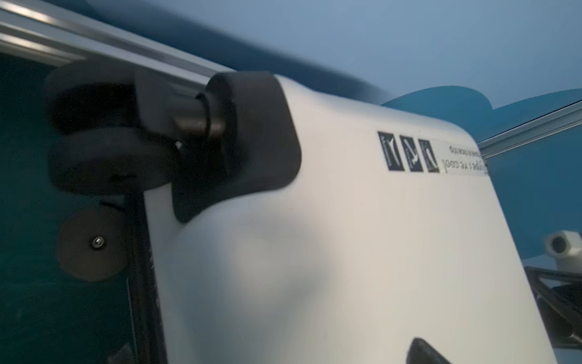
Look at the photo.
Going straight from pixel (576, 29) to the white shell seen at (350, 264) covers 50.9cm.
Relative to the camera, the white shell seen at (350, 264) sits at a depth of 14.4cm.
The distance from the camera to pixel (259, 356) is 10.8cm.
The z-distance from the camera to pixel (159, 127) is 12.0cm.
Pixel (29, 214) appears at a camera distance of 22.1cm.
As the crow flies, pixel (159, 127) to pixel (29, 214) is 20.3cm.
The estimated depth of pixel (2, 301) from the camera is 19.7cm.
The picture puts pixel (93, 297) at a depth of 23.3cm.
